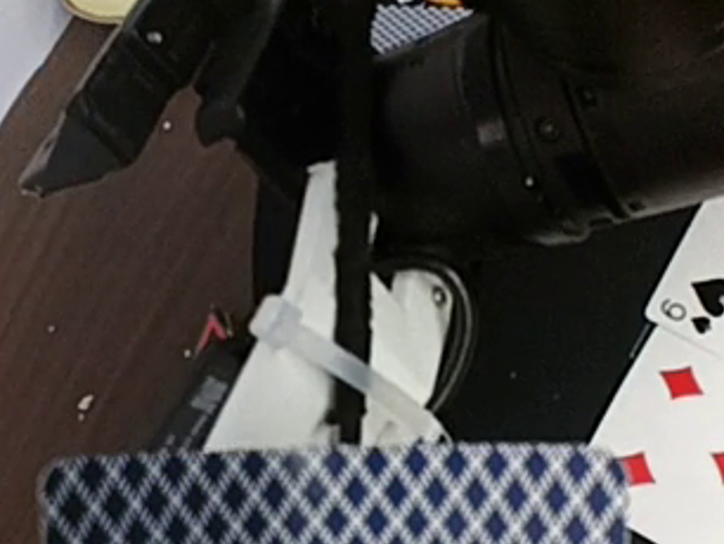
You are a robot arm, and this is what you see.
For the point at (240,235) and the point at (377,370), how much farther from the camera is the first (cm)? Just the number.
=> 15.9
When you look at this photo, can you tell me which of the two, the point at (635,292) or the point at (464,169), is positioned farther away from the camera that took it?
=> point at (635,292)
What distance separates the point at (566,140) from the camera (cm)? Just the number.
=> 15.6
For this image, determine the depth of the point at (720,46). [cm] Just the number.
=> 11.3
